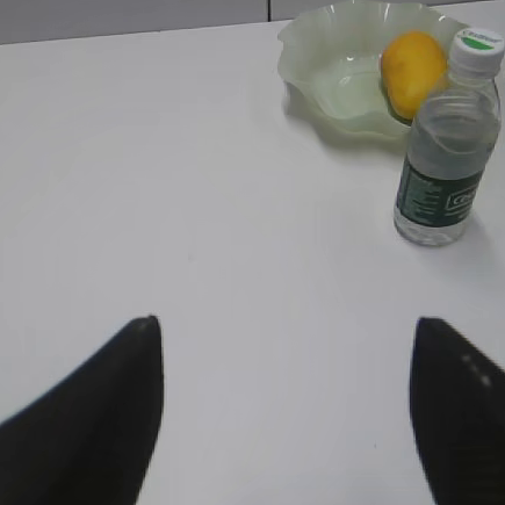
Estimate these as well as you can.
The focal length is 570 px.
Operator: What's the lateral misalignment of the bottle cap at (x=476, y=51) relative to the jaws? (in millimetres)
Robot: Right: 119 mm.
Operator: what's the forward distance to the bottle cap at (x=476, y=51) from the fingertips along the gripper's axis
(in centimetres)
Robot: 25.7 cm.
